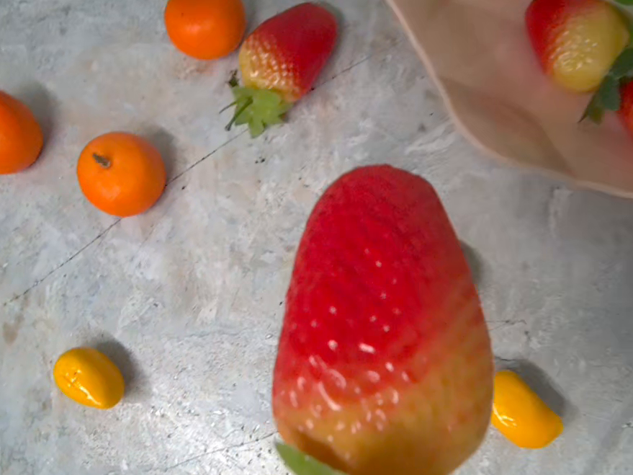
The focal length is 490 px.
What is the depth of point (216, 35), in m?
0.261
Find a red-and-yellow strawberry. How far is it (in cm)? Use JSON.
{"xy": [580, 36], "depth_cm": 21.5}
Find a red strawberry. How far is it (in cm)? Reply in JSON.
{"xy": [282, 54], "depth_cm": 24.7}
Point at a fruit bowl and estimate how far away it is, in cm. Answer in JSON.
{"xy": [460, 12], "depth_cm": 23.3}
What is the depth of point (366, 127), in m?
0.265
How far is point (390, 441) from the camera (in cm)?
8.1
